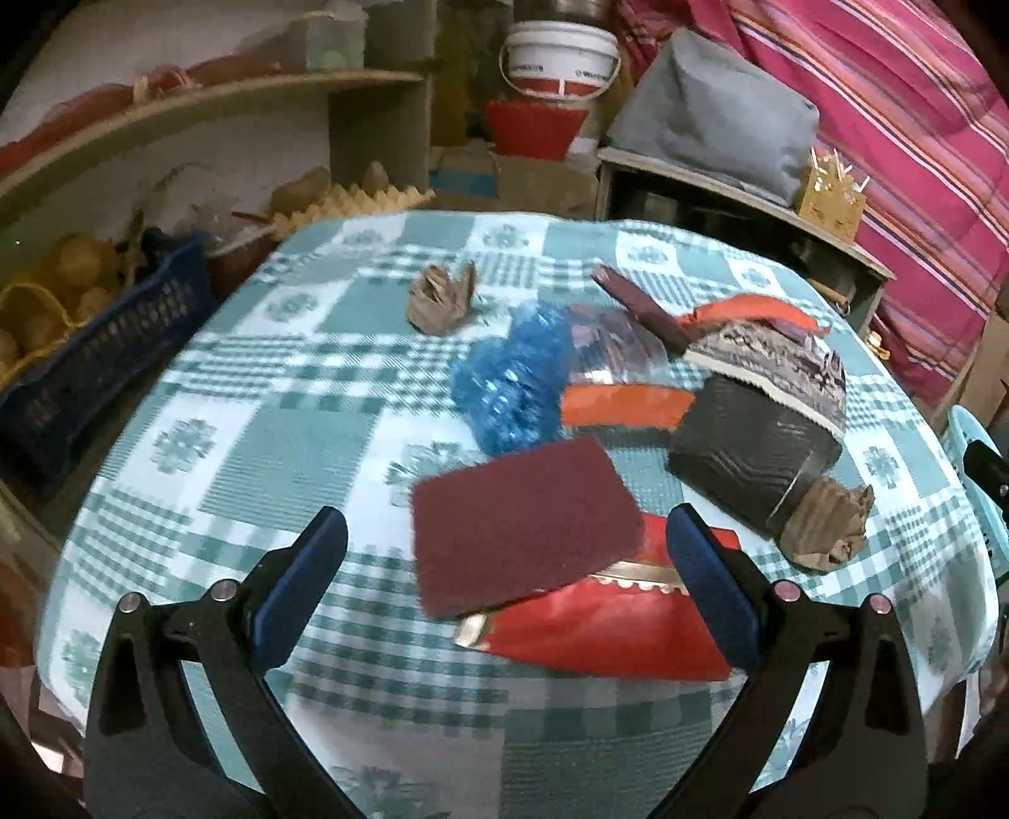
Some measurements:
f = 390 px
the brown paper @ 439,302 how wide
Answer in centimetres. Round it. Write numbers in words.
four centimetres
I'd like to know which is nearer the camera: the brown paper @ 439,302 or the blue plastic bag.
the blue plastic bag
